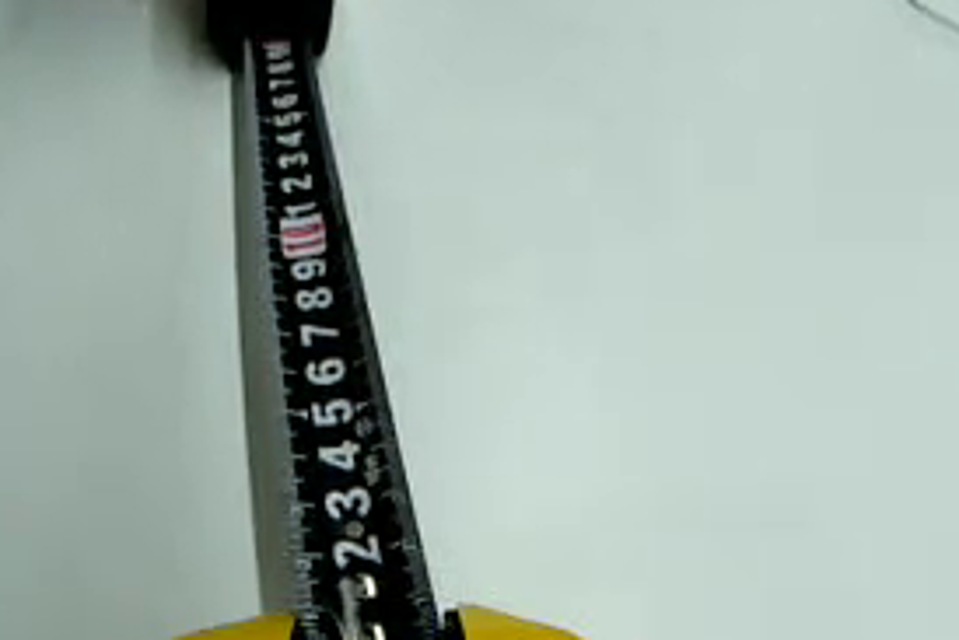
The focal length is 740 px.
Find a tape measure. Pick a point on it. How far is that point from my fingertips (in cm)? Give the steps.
Where the fingertips would meet: at (400, 583), depth ≈ 12.5 cm
Tape measure: at (362, 599), depth ≈ 11.9 cm
Ahead = object depth - fingertip depth = 11.9 - 12.5 = -0.6 cm
Right of the fingertips ≈ -0.7 cm
Down from the fingertips ≈ 0.0 cm
Total distance = sqrt(ahead^2 + right^2 + down^2) = sqrt((-0.6)^2 + (-0.7)^2 + 0.0^2) = 0.9 cm
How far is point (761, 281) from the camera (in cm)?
18.8
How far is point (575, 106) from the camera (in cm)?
23.5
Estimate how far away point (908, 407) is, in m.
0.160
